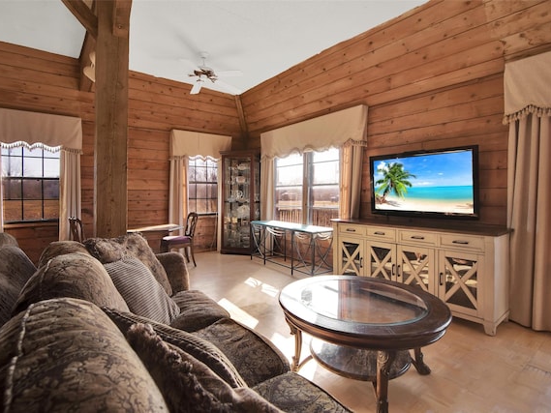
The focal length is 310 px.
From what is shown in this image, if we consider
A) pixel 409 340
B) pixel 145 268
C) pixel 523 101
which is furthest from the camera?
pixel 523 101

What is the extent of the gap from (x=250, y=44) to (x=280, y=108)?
6.39 feet

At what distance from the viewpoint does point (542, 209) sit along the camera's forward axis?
103 inches

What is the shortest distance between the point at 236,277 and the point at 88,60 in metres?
3.58

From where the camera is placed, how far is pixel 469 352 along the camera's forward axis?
91.2 inches

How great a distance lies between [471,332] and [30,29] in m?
5.96

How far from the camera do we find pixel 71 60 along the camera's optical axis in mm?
4738

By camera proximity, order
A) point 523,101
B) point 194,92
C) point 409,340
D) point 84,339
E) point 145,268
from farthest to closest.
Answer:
point 194,92 → point 523,101 → point 145,268 → point 409,340 → point 84,339

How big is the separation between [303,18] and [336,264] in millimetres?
2760

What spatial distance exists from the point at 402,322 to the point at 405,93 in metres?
2.97

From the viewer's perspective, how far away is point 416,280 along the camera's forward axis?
311 centimetres

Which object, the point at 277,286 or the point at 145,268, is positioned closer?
the point at 145,268

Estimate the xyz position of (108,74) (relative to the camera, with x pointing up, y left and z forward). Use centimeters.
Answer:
(107, 136, 254)

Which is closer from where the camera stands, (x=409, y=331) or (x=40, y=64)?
(x=409, y=331)

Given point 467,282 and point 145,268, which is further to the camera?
point 467,282

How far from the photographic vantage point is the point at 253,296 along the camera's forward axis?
3565 mm

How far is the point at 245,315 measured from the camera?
301 centimetres

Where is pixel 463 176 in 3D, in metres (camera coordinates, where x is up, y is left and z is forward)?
(0.30, -1.88, 3.04)

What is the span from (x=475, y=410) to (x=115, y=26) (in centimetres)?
367

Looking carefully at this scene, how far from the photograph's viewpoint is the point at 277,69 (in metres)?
4.06

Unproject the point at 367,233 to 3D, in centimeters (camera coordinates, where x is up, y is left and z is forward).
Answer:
(-31, -106, 353)

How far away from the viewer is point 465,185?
303 centimetres

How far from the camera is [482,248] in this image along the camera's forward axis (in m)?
2.64
